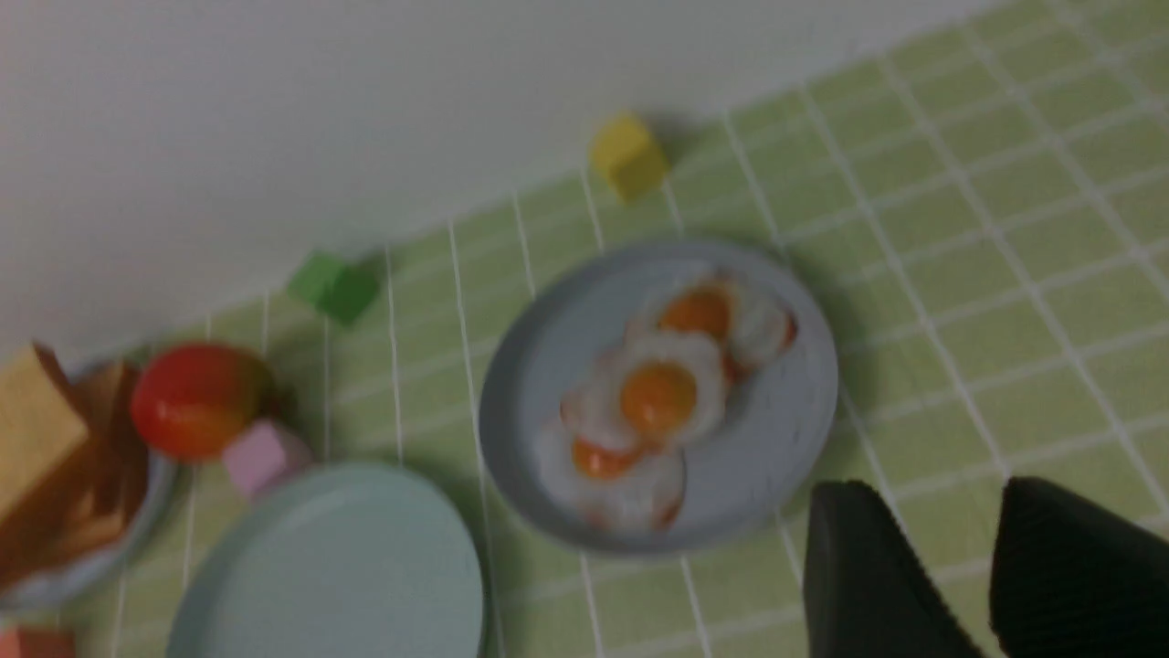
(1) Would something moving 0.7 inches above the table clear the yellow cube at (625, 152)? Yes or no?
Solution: No.
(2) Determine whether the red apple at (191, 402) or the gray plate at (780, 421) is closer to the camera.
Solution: The gray plate is nearer.
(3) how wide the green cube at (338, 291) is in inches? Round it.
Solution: Probably around 2 inches.
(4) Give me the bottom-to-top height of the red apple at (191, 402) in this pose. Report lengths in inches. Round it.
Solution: It's 3 inches tall.
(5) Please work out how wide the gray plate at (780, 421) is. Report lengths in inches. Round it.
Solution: The gray plate at (780, 421): about 8 inches.
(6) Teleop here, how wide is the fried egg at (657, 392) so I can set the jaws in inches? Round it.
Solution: Around 4 inches across.
